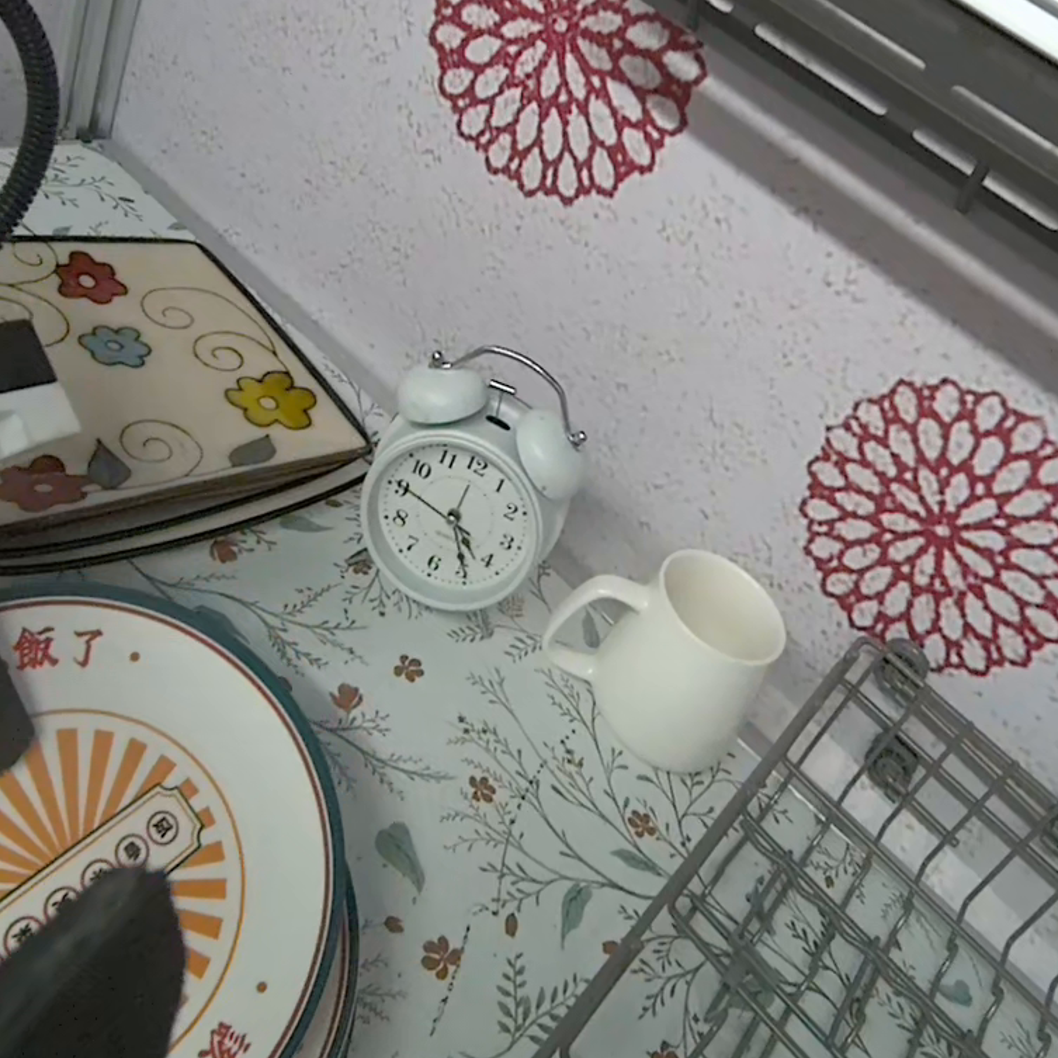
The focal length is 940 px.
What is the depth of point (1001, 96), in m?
0.434
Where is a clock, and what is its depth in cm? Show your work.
Position in the image: (477, 468)
Edges: (379, 441), (563, 515)
Span in the image = sqrt((563 - 379)**2 + (515 - 441)**2) = 198 px
True span ~ 10.6 cm
Distance from the camera = focal length * true span / span in the image = 940 * 10.6 / 198 = 50.3 cm
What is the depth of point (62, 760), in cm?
32.9
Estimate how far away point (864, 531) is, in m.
0.582
